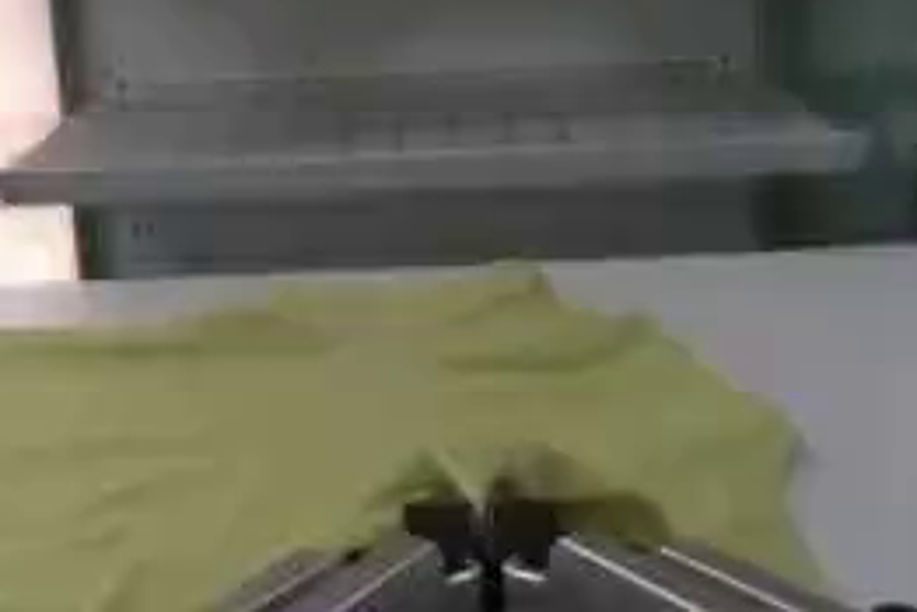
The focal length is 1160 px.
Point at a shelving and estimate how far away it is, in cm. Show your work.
Pixel: (222, 141)
Opposite edges: (35, 150), (829, 120)
Apparent span = √((829 - 35)² + (150 - 120)²) = 795 px
Physical span ≈ 86.1 cm
Distance from the camera = focal length · physical span / apparent span = 1160 · 86.1 / 795 = 125.6 cm
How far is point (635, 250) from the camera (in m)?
1.573
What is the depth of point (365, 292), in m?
0.615
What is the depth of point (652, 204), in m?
1.551
